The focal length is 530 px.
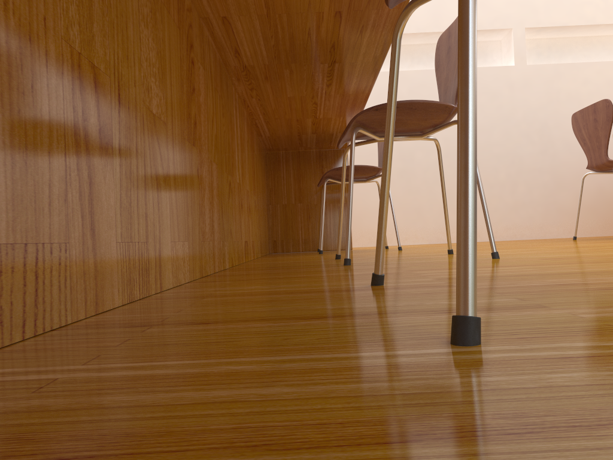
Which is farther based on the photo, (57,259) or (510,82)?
(510,82)

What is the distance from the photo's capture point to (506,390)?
22cm

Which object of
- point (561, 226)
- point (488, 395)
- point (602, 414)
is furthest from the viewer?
point (561, 226)

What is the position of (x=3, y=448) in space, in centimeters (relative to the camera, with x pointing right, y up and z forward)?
(-10, -7, 18)

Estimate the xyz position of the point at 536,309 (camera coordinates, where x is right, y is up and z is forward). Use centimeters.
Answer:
(19, -7, 44)

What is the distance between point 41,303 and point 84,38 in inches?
10.7

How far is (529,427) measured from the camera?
0.18m

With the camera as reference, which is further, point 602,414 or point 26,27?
point 26,27

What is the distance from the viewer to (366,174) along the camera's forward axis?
2479mm

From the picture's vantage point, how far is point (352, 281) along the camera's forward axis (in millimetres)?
805

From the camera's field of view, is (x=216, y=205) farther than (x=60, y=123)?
Yes

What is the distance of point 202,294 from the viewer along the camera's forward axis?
2.27 ft

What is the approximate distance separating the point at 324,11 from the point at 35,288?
0.93 metres

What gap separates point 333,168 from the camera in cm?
290

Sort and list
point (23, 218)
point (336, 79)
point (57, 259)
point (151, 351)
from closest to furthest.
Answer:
1. point (151, 351)
2. point (23, 218)
3. point (57, 259)
4. point (336, 79)

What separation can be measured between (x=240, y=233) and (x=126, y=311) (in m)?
1.13

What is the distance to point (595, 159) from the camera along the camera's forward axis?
275 cm

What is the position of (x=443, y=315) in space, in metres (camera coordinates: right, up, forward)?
(0.11, -0.07, 0.43)

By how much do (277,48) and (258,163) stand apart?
1129 millimetres

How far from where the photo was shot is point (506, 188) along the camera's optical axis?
3660 mm

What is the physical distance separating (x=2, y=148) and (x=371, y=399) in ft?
1.05

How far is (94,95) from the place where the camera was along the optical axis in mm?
550

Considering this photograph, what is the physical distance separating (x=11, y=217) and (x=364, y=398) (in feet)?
1.00
